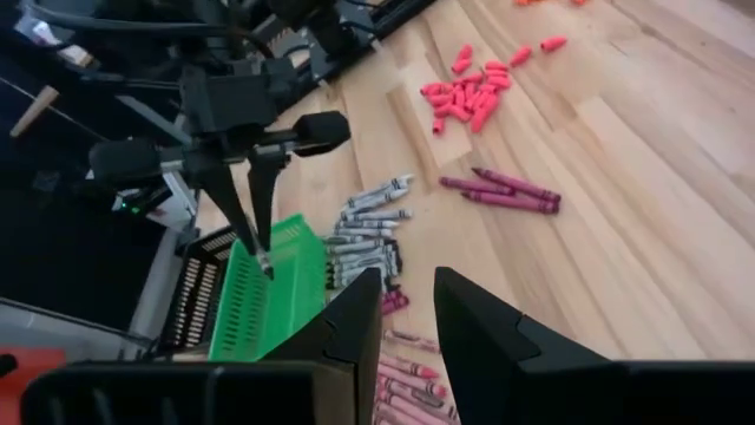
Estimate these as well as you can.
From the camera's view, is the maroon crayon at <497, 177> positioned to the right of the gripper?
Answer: yes
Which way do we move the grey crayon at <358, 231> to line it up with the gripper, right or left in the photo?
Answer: right
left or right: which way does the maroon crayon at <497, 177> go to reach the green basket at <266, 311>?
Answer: left
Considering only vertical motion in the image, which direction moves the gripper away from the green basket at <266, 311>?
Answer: up
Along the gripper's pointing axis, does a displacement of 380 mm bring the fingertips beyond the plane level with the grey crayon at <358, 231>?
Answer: yes
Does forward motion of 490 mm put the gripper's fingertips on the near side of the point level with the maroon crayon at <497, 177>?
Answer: no
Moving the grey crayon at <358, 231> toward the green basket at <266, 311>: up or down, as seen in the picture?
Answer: down
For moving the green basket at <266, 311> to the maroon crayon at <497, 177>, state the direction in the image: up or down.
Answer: up
